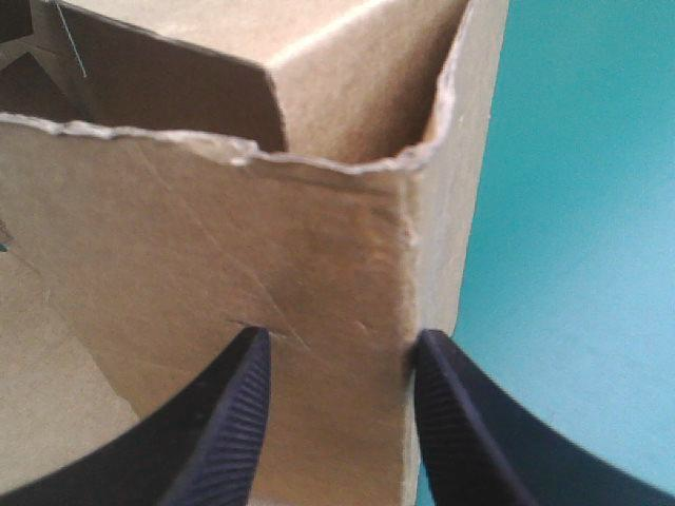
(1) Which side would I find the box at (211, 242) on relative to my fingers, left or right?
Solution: The box at (211, 242)? left.
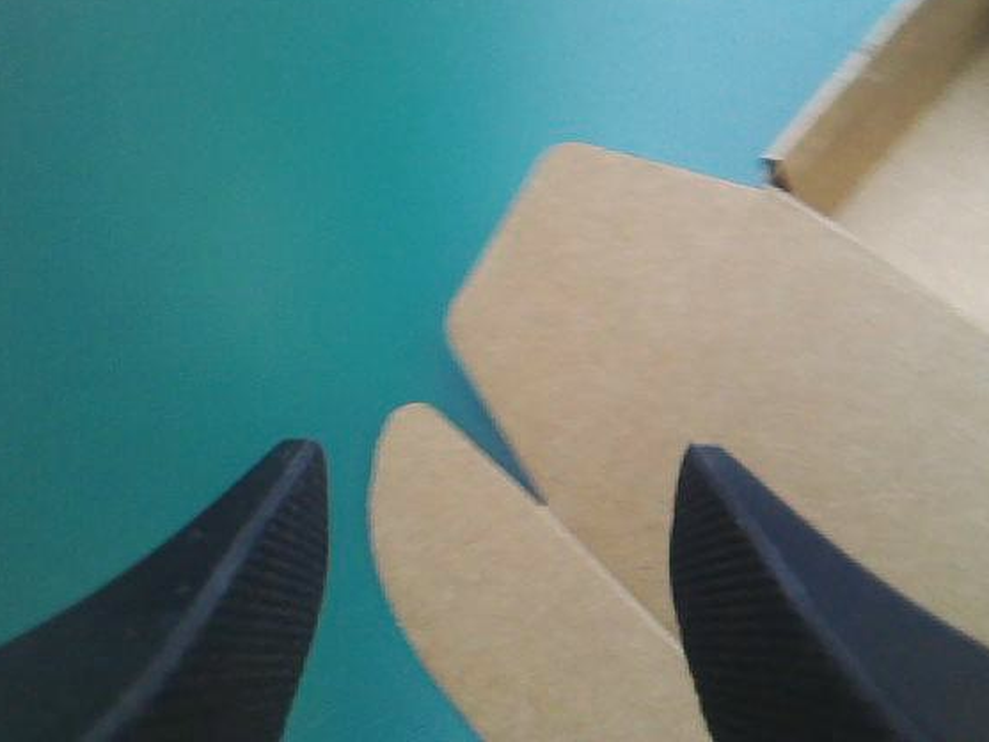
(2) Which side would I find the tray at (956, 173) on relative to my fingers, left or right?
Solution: The tray at (956, 173)? right.
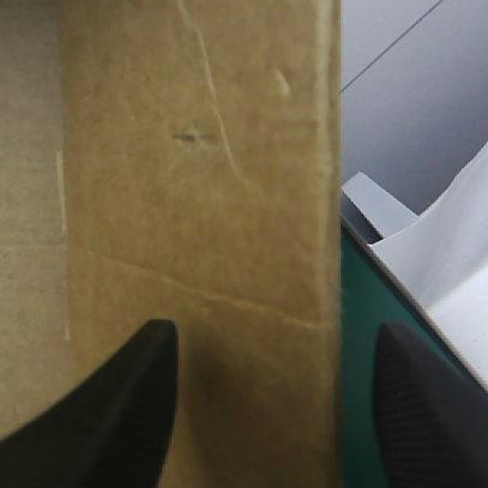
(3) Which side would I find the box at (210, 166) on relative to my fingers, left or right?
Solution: The box at (210, 166)? left.
